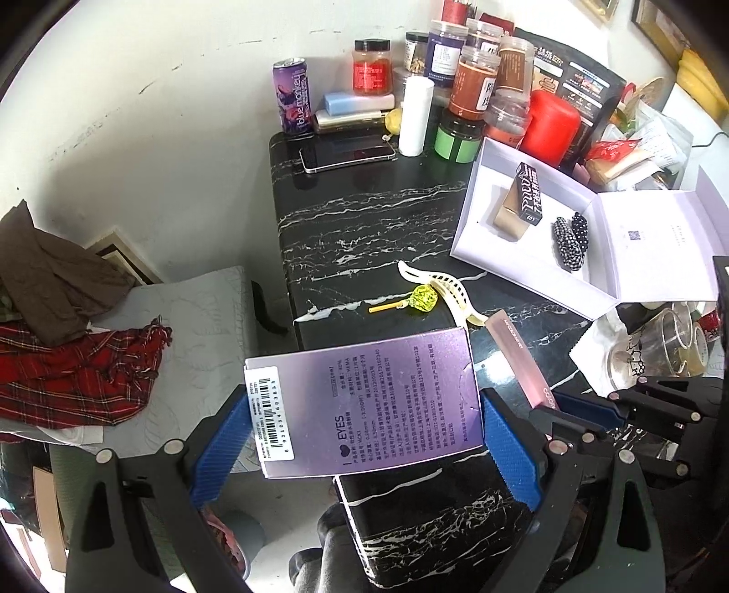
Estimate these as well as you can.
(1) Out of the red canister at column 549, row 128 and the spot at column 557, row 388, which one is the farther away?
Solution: The red canister at column 549, row 128
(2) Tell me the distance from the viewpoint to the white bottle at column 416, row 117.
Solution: 0.333 metres
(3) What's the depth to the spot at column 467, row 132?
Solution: 0.342 metres
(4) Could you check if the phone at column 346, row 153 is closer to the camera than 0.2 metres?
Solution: Nope
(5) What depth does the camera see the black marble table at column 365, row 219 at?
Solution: 0.337 metres
